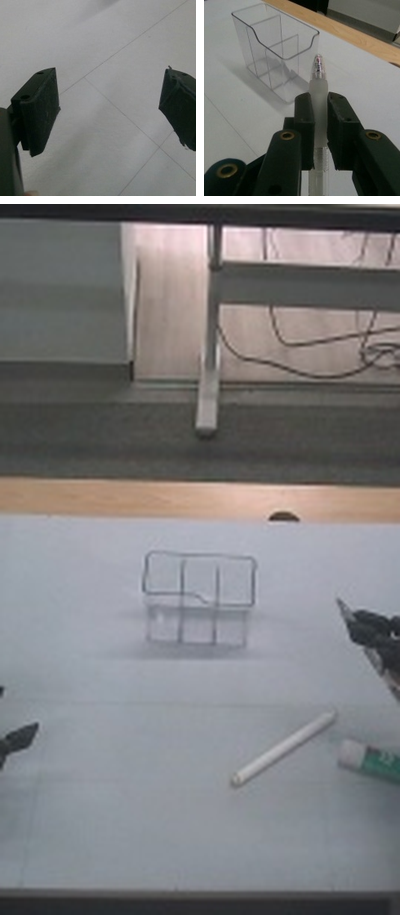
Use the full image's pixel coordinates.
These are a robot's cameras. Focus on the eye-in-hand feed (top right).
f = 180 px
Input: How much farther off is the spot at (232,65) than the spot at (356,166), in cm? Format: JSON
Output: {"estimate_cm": 26}
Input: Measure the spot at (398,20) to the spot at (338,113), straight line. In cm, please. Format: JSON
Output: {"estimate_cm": 172}
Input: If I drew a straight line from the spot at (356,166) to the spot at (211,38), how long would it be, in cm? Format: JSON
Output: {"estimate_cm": 42}
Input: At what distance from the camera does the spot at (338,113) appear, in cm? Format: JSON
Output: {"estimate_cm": 8}
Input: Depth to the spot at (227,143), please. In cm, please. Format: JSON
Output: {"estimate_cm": 23}
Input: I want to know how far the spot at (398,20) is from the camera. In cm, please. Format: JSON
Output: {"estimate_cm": 146}
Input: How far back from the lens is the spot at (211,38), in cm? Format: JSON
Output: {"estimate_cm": 40}
